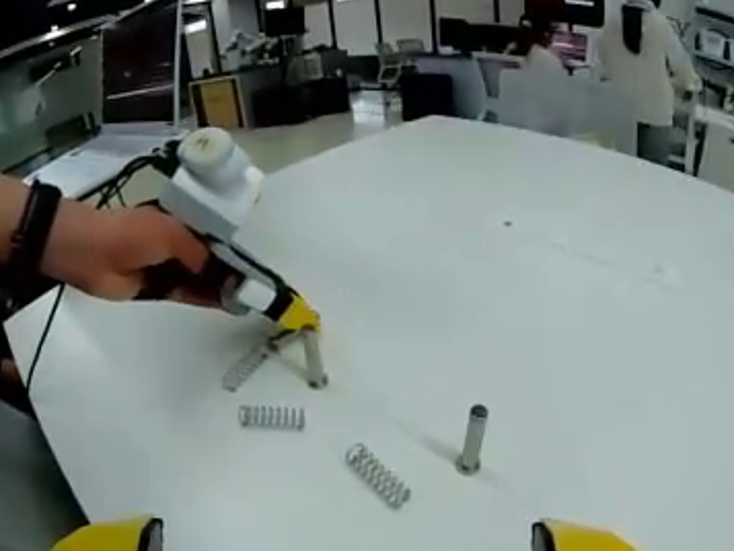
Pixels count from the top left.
I'd like the distance from the camera to the spot at pixel (93,181).
a) 31.0 in
b) 20.3 in
=> b
Which of these two is further from the camera: the spot at pixel (580,29), the spot at pixel (196,64)?
a) the spot at pixel (580,29)
b) the spot at pixel (196,64)
=> b
Kindly provide the distance between the spot at pixel (658,354) and the spot at pixel (105,218).
a) 40.4 in
b) 19.0 in
=> b
Can you tell how far the spot at pixel (105,218) is from the camera?
a) 10.4 in
b) 22.8 in
=> a
Distance of the spot at pixel (196,64) relative to the spot at pixel (580,29)?
a) 190.7 in
b) 97.8 in
c) 50.2 in
d) 25.8 in
=> a
Taking the spot at pixel (541,463) as the closer one, how much farther is the spot at pixel (40,136)?
a) 165.1 in
b) 92.8 in
c) 293.6 in
d) 52.2 in
=> a
Is the spot at pixel (658,354) at less than 21 in from the camera?
a) No
b) Yes
=> b
How far from the spot at pixel (40,136) is the spot at pixel (541,463)?
a) 255.5 in
b) 180.1 in
c) 127.0 in
=> a
